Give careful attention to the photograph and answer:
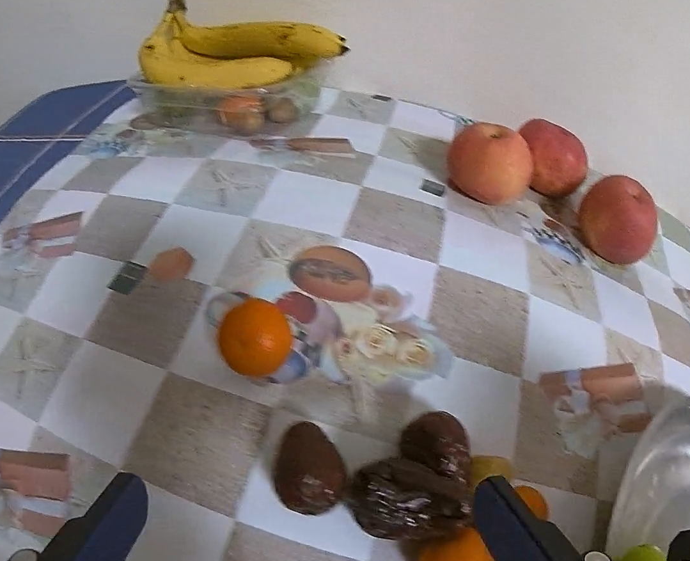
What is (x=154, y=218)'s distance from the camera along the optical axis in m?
0.270

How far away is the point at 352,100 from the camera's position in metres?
0.414

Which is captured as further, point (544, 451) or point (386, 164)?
point (386, 164)

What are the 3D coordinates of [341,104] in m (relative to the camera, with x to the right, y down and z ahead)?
(0.000, -0.197, 0.407)

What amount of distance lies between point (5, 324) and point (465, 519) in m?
0.312

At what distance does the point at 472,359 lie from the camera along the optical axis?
221mm

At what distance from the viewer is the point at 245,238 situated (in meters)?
0.262

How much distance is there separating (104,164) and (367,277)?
0.277m

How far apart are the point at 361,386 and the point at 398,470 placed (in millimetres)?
64

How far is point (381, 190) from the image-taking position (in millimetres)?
303

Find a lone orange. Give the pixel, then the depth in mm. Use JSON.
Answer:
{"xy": [256, 336], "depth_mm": 183}

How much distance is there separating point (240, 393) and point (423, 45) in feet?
1.277

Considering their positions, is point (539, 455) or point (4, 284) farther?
point (4, 284)

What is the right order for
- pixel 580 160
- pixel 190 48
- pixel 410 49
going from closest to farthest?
pixel 580 160
pixel 190 48
pixel 410 49

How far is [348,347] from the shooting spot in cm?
21.9

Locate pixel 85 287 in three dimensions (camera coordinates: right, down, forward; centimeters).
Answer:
(-17.6, -0.3, 22.8)

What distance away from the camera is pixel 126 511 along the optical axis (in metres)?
0.075

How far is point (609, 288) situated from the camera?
0.895 ft
